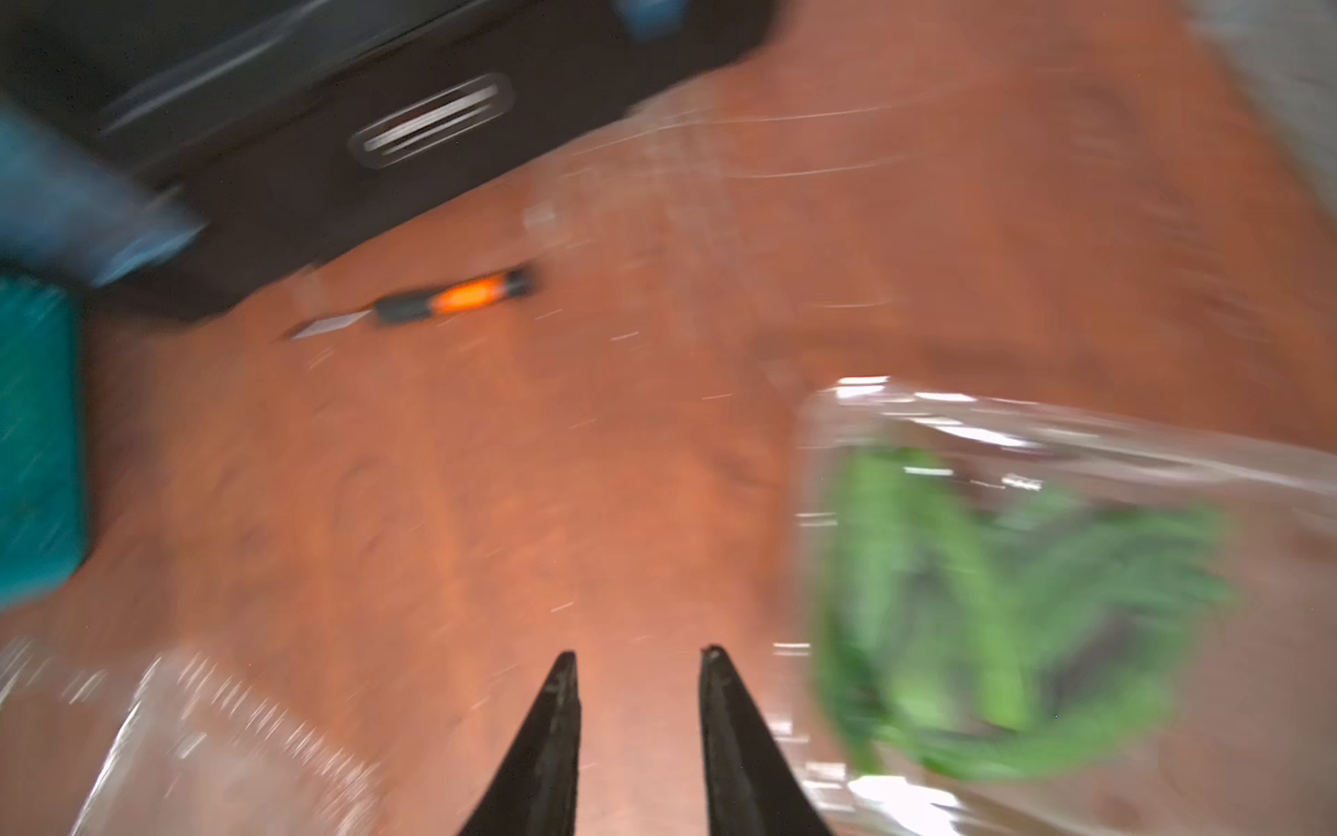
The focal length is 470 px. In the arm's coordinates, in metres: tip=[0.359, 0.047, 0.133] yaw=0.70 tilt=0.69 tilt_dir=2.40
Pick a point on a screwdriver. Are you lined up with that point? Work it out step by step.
Screwdriver: at (411, 306)
Spot straight below the gripper: (685, 594)
Offset right in the picture ≈ -0.144 m
Offset up in the picture ≈ 0.135 m
Picture right, in the arm's axes = (cos(yaw), sin(yaw)) = (cos(0.70), sin(0.70)) = (0.765, 0.644)
Picture up, in the arm's axes = (-sin(yaw), cos(yaw)) = (-0.644, 0.765)
Move = offset right × picture right + offset up × picture up = -0.144 × (0.765, 0.644) + 0.135 × (-0.644, 0.765) = (-0.197, 0.011) m
Goal = tip + move = (0.359, 0.047) + (-0.197, 0.011) = (0.162, 0.058) m
Distance to move = √((-0.197)² + 0.011²) = 0.197 m
Lined up (within 0.02 m)? 0.197 ≥ 0.02, so no
